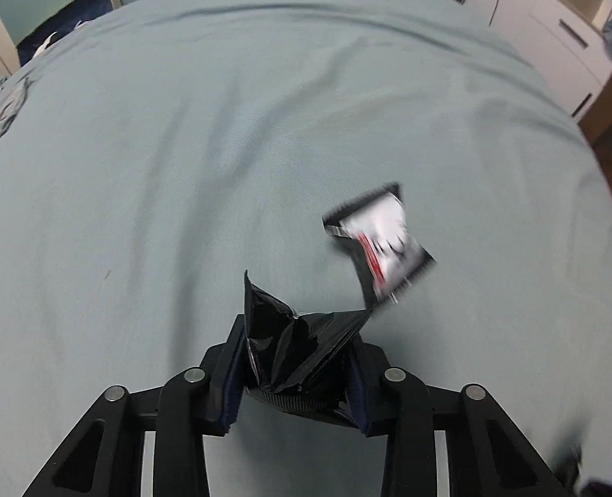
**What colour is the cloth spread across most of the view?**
Pale blue-green.

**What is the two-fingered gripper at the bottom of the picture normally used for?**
It is used for grasping and holding objects so they can be picked up or moved.

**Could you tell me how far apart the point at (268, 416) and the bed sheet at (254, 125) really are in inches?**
Best guess: 8.2 inches.

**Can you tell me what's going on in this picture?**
A black gripper is holding a crumpled, shiny black wrapper above a pale blue-green cloth, with a small black and white packet lying just beyond it.

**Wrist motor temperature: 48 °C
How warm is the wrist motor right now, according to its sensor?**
The wrist motor is at 48 °C.

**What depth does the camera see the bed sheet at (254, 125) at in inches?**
Somewhere near 8.0 inches.

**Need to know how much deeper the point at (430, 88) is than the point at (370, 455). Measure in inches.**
Something like 4.2 inches.

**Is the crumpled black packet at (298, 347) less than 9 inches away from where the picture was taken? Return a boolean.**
True

